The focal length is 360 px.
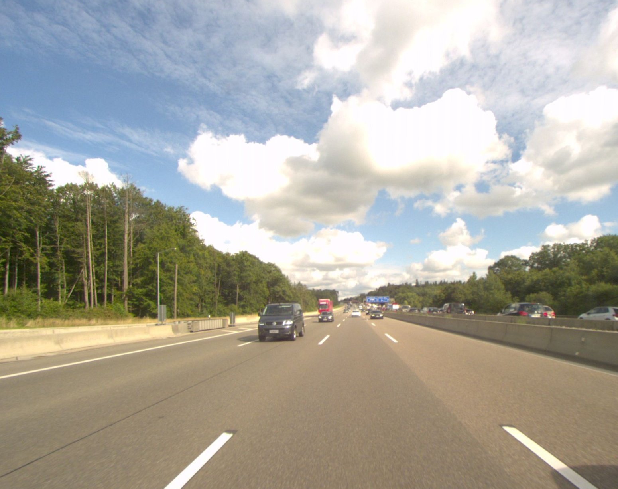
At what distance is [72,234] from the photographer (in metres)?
78.1

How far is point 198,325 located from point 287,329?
46.2 ft

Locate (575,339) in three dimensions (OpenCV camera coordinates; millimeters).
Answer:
(7603, 2641, 9178)

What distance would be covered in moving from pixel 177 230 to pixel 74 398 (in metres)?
81.2

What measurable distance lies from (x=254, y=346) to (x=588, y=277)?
7429cm

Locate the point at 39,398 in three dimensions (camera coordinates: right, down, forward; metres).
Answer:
(-5.58, 3.26, 7.87)

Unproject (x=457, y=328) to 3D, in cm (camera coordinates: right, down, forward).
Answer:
(915, 511, 2078)

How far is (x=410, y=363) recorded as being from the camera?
10.0 m

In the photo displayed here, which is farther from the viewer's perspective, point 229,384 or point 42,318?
point 42,318

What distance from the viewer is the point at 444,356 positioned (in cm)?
1113

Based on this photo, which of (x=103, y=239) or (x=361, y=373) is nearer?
(x=361, y=373)

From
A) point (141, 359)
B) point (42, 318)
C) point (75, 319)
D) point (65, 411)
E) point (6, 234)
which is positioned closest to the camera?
point (65, 411)

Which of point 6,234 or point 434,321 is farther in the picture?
point 6,234

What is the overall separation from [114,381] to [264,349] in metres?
6.96

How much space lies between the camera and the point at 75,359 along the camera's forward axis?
1493 cm

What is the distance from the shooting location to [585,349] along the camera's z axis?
8.61m

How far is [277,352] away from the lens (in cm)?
1436

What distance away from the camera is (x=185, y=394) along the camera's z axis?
7.47 meters

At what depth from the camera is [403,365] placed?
31.6ft

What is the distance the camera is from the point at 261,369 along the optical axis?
1028 centimetres

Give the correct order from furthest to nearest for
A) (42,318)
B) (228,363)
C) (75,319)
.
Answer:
(75,319) → (42,318) → (228,363)

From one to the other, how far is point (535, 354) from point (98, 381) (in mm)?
12876

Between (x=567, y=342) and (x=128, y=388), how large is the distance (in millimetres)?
11812
